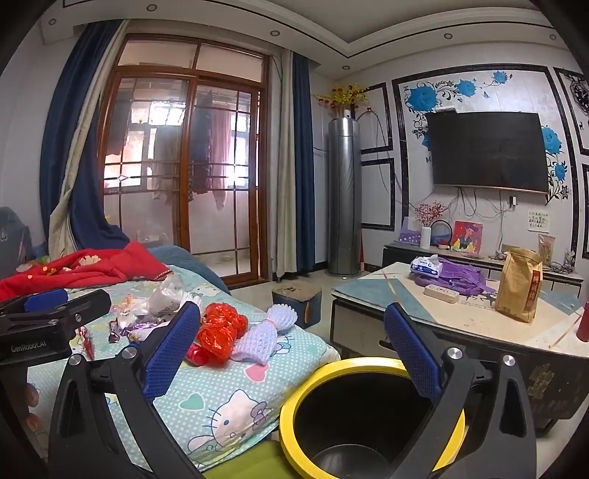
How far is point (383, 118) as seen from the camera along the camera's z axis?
7.177 feet

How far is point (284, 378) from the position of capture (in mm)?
261

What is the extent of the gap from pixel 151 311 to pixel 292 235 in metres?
1.941

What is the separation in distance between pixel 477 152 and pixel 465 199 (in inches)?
18.53

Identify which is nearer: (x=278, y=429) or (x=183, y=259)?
(x=278, y=429)

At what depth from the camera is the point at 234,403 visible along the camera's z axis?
0.206 m

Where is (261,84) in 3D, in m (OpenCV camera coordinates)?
(-0.352, -1.789, 2.106)

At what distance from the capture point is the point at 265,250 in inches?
93.67

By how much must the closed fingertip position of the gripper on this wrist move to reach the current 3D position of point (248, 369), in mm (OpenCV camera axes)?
(-60, 132, 132)

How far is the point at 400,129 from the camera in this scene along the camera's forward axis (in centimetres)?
206.4

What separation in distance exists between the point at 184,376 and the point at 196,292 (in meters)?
0.328

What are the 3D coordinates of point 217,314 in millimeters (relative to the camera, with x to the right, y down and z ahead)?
(-118, 113, 325)

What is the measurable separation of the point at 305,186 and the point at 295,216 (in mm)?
327

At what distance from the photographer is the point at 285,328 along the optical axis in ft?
1.159

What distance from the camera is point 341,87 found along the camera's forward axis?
92.90 inches

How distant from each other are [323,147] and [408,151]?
39.82 inches

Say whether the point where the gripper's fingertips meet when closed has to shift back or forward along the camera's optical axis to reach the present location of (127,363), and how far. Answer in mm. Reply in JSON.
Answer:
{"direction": "back", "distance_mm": 73}

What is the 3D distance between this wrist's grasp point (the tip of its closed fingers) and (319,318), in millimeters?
1469

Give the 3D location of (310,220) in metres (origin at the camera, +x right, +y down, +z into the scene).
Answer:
(0.181, -0.223, 2.354)

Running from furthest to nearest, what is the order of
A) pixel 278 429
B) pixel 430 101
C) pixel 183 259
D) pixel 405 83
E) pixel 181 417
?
pixel 405 83 → pixel 430 101 → pixel 183 259 → pixel 278 429 → pixel 181 417

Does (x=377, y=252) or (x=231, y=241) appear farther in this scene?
(x=377, y=252)

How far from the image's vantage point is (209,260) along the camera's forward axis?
83.29 inches

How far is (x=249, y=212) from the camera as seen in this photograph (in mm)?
2326

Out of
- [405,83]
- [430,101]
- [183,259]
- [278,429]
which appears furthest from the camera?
[405,83]

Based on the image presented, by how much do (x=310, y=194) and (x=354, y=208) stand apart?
505mm

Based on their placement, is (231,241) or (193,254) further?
(231,241)

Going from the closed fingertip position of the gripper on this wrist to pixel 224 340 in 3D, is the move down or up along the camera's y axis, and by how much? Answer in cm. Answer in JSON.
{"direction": "down", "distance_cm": 9.2}
